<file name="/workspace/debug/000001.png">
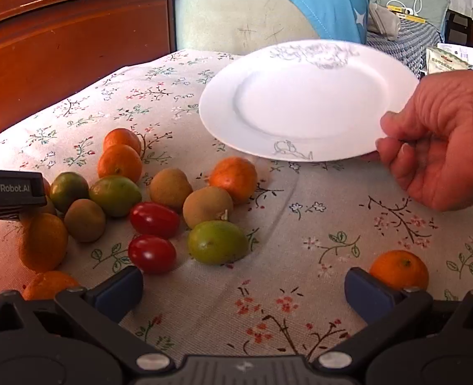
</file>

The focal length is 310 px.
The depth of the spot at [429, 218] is 187 millimetres.
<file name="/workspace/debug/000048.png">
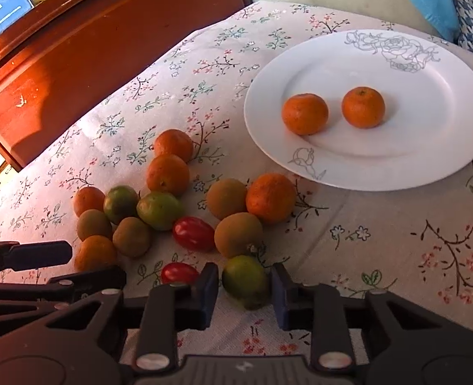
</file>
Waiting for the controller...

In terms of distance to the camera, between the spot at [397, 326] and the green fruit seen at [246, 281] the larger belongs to the green fruit seen at [246, 281].
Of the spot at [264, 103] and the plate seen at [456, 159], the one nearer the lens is the plate seen at [456, 159].
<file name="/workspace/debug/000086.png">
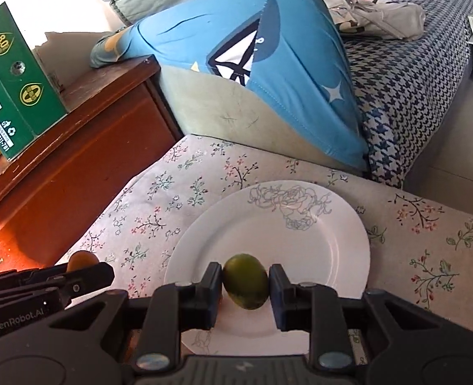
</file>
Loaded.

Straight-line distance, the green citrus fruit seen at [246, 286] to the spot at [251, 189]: 227 millimetres.
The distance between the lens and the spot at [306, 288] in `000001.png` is 150 millimetres.
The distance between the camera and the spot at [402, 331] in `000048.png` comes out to 61 millimetres.
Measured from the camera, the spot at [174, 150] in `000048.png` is 235 millimetres away.
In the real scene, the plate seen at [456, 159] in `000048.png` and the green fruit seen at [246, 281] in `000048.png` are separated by 147 millimetres, point to point.
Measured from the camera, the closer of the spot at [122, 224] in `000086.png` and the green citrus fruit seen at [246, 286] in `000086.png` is the green citrus fruit seen at [246, 286] in `000086.png`.
